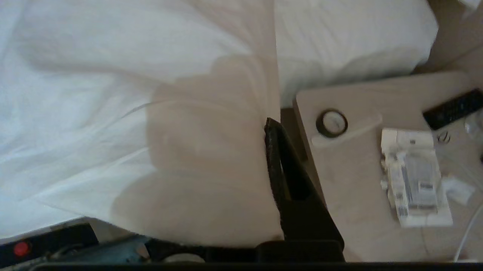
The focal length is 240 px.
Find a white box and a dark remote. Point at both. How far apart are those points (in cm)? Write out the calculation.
White box: at (415, 176), depth ≈ 45.9 cm
Dark remote: at (453, 109), depth ≈ 53.6 cm
Gap across the image ≈ 19.6 cm
Depth gap = 53.6 - 45.9 = 7.7 cm
Straight-line distance = √(gap across the image² + depth gap²) = √(19.6² + 7.7²) = 21.1 cm
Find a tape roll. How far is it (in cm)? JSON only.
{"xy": [331, 122], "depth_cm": 46.0}
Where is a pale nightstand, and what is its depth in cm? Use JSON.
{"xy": [358, 180], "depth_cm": 45.5}
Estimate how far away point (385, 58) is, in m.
0.508
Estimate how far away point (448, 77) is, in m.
0.572
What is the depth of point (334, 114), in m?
0.465
